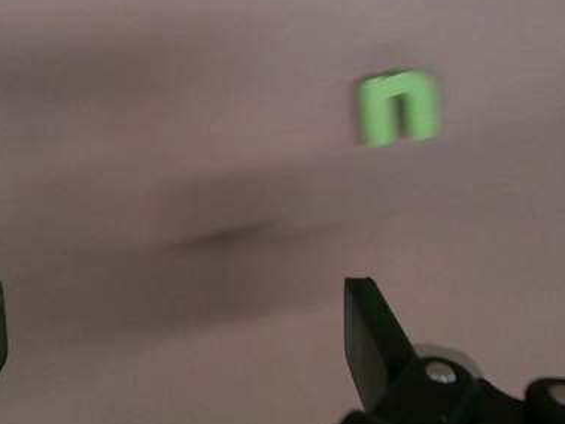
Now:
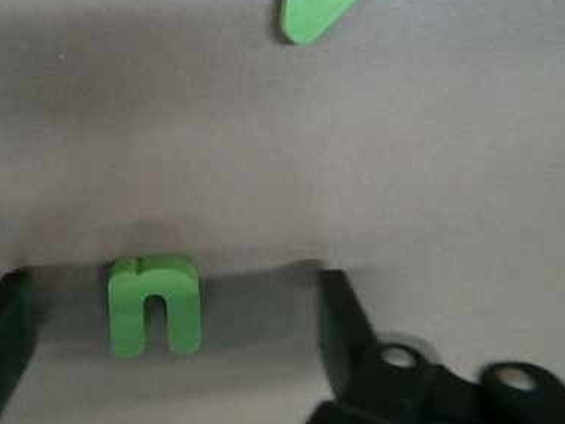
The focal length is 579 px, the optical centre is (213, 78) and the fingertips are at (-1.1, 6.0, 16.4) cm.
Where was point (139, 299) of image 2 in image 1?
[388, 97]
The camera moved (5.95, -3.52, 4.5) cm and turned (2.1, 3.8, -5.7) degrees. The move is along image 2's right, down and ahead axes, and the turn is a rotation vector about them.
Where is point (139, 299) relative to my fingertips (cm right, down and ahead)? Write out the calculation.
Match in image 1: (388, 97)
Lens distortion: small
Corrected for the turn = (388, 97) rotated by (-2.1, -3.8, 5.7) degrees = (344, 133)
Shift in x = 344 - 139 = 205 px
Pixels from centre = 344 - 213 = 131 px
Depth = (focal length * move right - pixels from centre * move ahead) / shift = (579 * 5.95 - 131 * 4.5) / 205 = (3445.05 - 589.5) / 205 = 2855.55 / 205 = 13.9 cm
Right of the camera = (x - centre x) * depth / focal length = (139 - 213) * 13.9 / 579 = -1.8 cm
Down from the camera = (y - centre y) * depth / focal length = (299 - 78) * 13.9 / 579 = 5.3 cm
From the fingertips = (right, down, depth) - fingertips = (-1.8, 5.3, 13.9) - (-1.1, 6.0, 16.4) = (-0.7, -0.7, -2.5) cm
If I closed now, would that point be between the fingertips? yes
